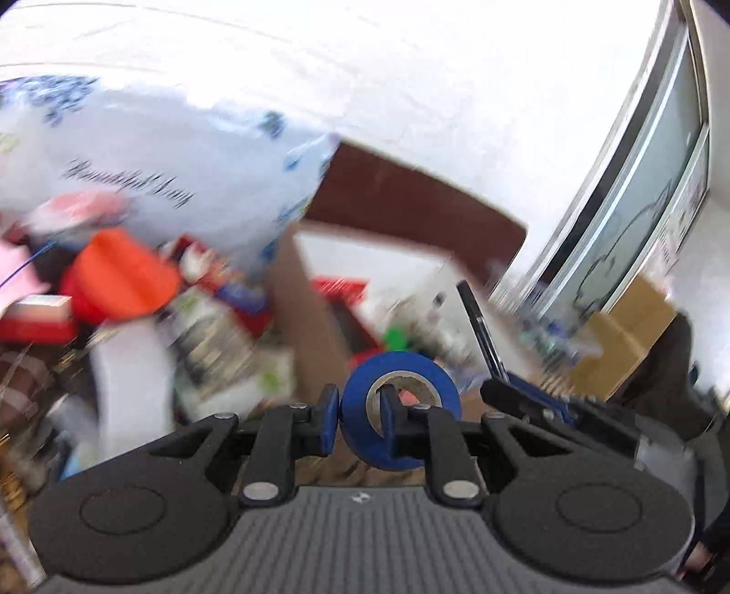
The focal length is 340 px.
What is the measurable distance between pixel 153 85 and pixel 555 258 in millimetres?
1040

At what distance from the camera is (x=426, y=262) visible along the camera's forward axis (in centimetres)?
55.8

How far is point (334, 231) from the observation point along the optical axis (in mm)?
446

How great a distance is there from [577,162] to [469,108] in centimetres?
42.0

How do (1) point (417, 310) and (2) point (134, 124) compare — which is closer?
(2) point (134, 124)

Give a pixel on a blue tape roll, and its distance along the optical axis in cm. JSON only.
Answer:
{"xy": [413, 367], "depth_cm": 15.0}

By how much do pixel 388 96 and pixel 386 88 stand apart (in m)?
0.012

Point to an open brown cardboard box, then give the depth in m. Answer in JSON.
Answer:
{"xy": [315, 329], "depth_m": 0.322}

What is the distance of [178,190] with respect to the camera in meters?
0.347

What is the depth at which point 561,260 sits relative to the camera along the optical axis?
922 mm

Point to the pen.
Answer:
[479, 326]

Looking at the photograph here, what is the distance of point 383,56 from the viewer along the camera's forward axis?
0.364m

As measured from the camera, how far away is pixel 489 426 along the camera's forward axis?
8.6 centimetres

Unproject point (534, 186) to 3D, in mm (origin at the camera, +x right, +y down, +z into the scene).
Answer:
(394, -278, 658)

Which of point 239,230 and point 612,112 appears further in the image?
point 612,112

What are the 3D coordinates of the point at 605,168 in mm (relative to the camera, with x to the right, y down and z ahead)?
(685, -391, 701)

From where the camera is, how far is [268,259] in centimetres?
46.4

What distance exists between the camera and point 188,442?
7.8cm

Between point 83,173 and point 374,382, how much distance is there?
0.400m

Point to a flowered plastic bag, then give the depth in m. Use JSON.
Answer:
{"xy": [159, 173], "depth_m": 0.325}

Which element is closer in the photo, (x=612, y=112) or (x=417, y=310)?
(x=417, y=310)
